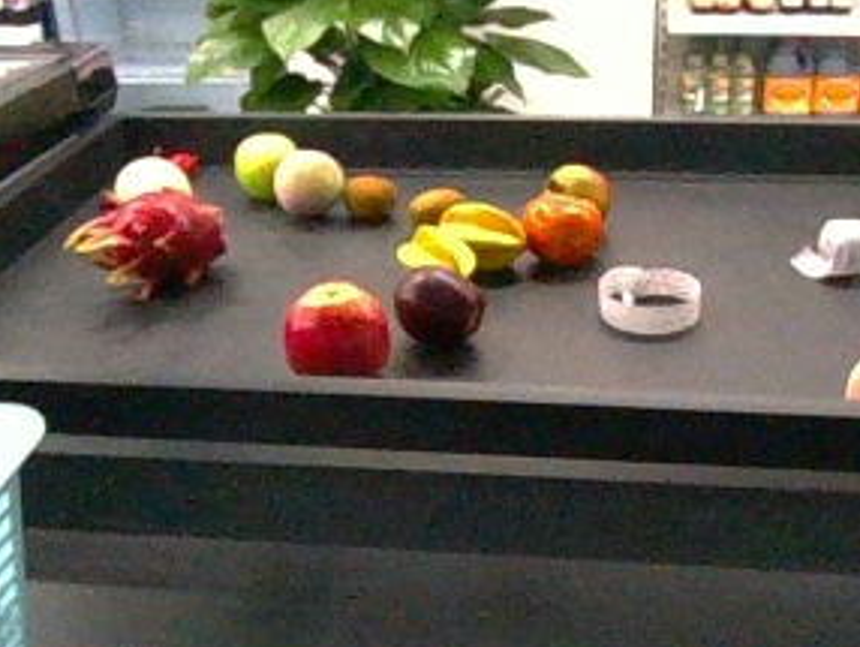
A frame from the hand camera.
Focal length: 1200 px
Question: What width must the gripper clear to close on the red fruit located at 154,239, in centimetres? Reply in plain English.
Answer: The real width of the red fruit located at 154,239 is roughly 8.9 centimetres.

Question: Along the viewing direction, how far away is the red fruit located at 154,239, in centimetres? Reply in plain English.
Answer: From the viewpoint of this photo, the red fruit located at 154,239 is 115.2 centimetres away.

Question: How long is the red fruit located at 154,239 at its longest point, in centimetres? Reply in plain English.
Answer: Along its longest axis, the red fruit located at 154,239 measures 12.9 centimetres.

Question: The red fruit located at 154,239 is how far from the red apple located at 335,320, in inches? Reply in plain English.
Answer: distance from the red apple located at 335,320 to the red fruit located at 154,239 is roughly 10.3 inches

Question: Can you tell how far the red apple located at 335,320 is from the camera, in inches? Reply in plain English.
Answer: The camera sees the red apple located at 335,320 at a depth of 39.6 inches.

